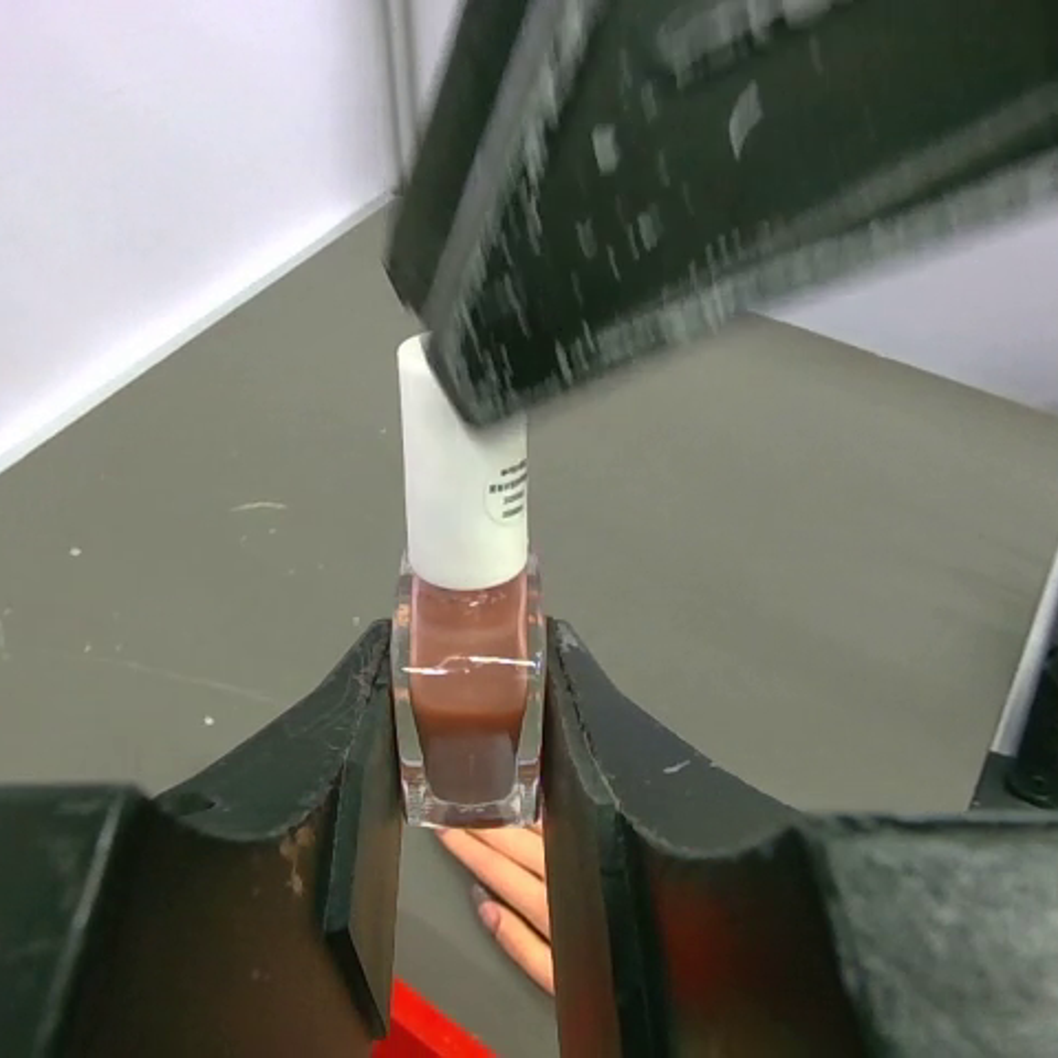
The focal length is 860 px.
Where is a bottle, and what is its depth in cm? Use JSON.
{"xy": [468, 622], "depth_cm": 11.1}
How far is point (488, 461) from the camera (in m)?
0.103
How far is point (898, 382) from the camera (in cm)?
72.9
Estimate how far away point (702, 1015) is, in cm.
5.0
